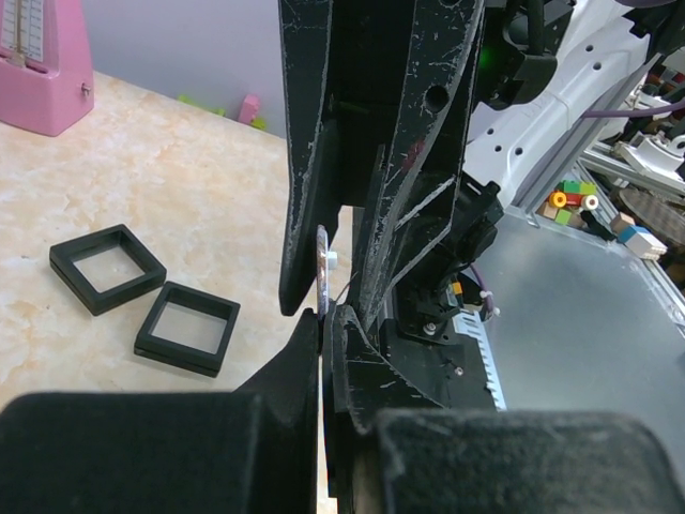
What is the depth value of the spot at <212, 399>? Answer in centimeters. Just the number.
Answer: 3.3
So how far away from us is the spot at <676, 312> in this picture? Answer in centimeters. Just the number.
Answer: 78.9
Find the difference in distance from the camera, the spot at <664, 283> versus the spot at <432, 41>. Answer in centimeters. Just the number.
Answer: 70.9
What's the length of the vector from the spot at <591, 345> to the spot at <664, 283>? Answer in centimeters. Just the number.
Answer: 36.9
